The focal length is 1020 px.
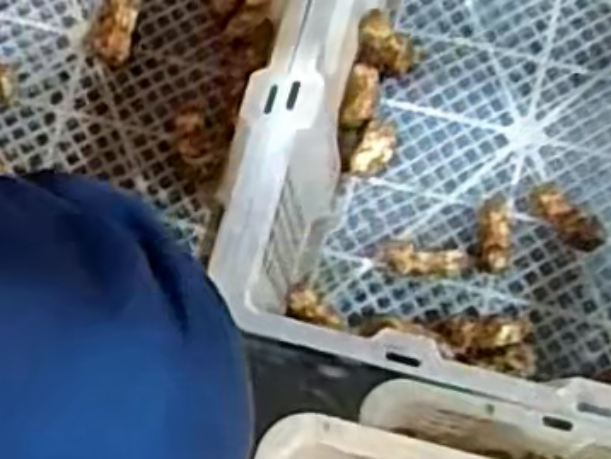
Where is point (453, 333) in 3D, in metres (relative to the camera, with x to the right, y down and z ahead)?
(0.108, 0.077, 0.751)

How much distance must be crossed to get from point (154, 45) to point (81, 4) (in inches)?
2.76

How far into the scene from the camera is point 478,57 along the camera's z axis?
2.739 ft

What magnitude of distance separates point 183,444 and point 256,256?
334 mm

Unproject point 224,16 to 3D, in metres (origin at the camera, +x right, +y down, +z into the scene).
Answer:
(-0.065, -0.169, 0.830)

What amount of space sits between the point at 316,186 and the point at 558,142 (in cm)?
19.4

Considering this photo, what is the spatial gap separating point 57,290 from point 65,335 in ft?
0.046

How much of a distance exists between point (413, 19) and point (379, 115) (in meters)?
0.085

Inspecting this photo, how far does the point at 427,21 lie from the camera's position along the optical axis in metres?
0.845

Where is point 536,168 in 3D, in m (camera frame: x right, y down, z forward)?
(0.179, -0.047, 0.812)

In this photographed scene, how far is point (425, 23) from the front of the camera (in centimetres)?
84.5

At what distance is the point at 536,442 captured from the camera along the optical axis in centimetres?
61.8

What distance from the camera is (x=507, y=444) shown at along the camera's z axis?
62.3 cm

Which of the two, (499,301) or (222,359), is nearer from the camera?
(222,359)

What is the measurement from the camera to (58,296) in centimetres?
28.9

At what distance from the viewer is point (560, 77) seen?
83.0 cm

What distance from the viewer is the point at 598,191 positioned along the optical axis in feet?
2.641

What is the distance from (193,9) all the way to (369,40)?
0.149m

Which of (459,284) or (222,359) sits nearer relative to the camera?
(222,359)

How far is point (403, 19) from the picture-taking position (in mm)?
848
